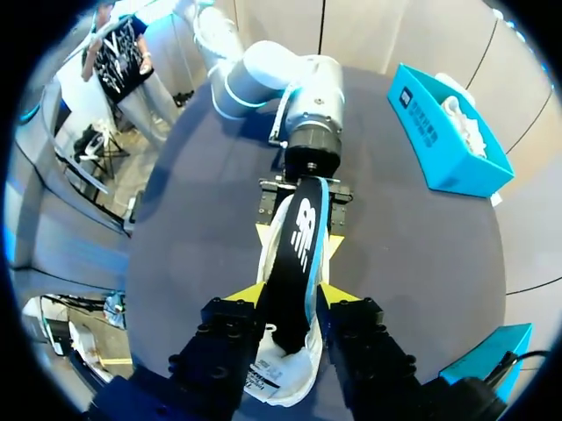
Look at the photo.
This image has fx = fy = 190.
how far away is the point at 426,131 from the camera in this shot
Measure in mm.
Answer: It's 311 millimetres away.
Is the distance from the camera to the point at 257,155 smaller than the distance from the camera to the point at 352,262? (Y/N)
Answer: N.
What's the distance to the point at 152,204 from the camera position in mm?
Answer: Roughly 309 millimetres from the viewpoint.
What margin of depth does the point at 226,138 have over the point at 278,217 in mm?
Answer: It's 167 millimetres deeper.
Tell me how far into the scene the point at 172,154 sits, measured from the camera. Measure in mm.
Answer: That's 358 millimetres.
